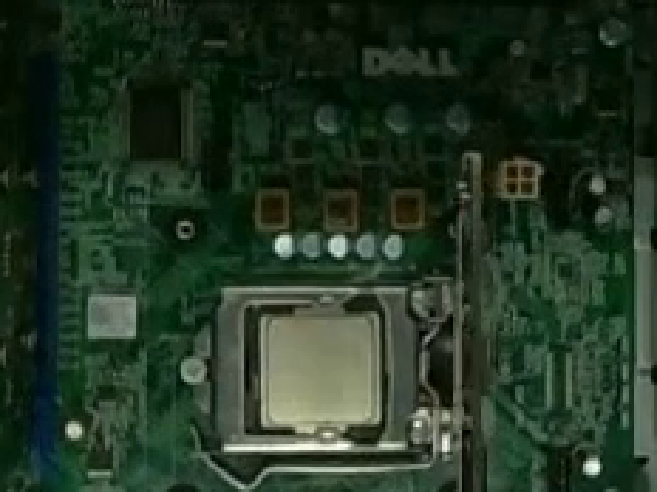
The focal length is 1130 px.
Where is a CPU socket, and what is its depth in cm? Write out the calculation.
Position in the image: (315, 366)
Edges: (212, 377), (416, 370)
Span in the image = sqrt((416 - 212)^2 + (377 - 370)^2) = 204 px
Real span: about 5.5 cm
Distance = focal length * real span / span in the image = 1130 * 5.5 / 204 = 30.5 cm
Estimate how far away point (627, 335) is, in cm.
31.7
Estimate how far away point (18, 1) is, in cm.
27.3
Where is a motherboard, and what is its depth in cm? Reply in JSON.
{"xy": [154, 303], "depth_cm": 30.7}
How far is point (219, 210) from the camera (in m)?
0.31
